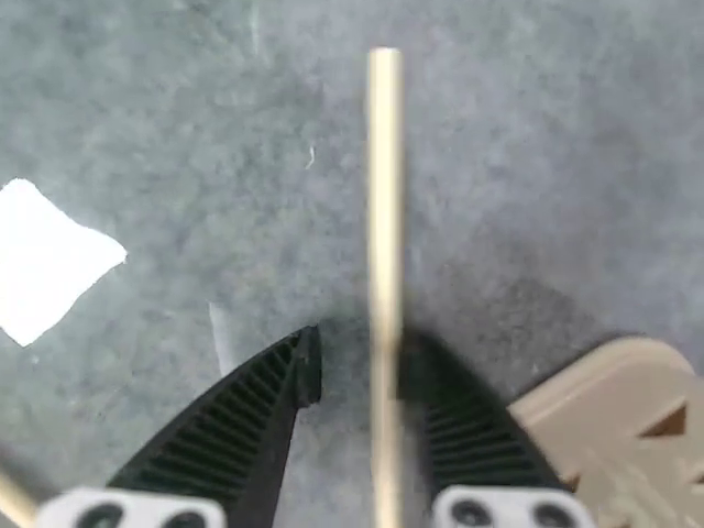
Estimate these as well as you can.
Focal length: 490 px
The distance from the camera to the basket at pixel x=616, y=430 is 109 mm.
The z-distance from the camera to the spot at x=273, y=317 is 122 mm.
The distance from the camera to the spot at x=635, y=208 is 128 mm.
In the real scene, the spot at x=560, y=262 and the basket at pixel x=616, y=430 are separated by 42 mm, point to point.
Measured from the camera, the spot at x=34, y=207 is 112 mm away.
The estimated distance from the spot at x=410, y=128 to the spot at x=681, y=326 is 90 mm.
